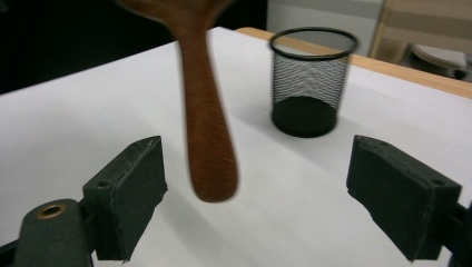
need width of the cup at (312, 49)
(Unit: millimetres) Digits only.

74

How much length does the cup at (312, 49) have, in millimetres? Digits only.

124

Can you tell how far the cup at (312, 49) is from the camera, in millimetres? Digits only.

281

